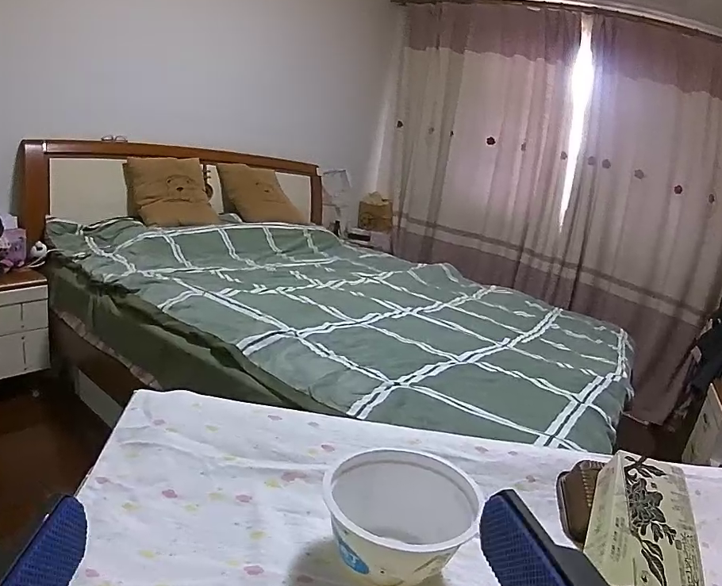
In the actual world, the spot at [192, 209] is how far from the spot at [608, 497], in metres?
Estimated: 2.228 metres.
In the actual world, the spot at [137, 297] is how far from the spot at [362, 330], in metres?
Estimated: 0.662 metres.
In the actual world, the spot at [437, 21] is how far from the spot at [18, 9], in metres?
Estimated: 2.850 metres.
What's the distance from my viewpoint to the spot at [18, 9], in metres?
Roughly 1.467 metres.
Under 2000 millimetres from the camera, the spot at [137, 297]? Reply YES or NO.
YES
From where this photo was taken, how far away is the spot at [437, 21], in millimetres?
Approximately 3310 millimetres.
